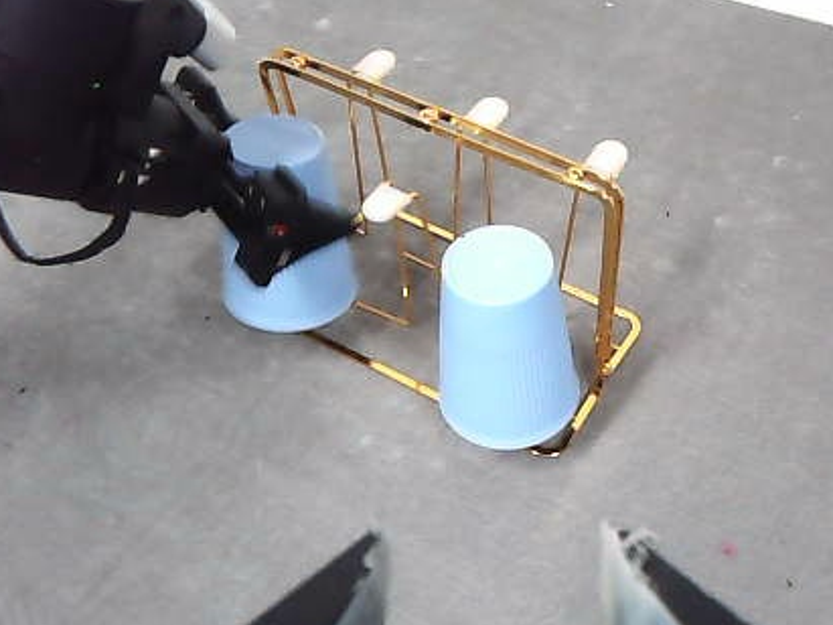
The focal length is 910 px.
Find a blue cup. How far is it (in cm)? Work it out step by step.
Location: (509, 382)
Endpoints: (509, 226), (509, 449)
Span in the image = 449 - 226 = 223 px
Actual span ≈ 12.6 cm
Distance = focal length · actual span / span in the image = 910 · 12.6 / 223 = 51.4 cm
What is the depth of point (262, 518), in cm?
53.1
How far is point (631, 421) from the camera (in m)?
0.567
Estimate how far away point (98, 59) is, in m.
0.393
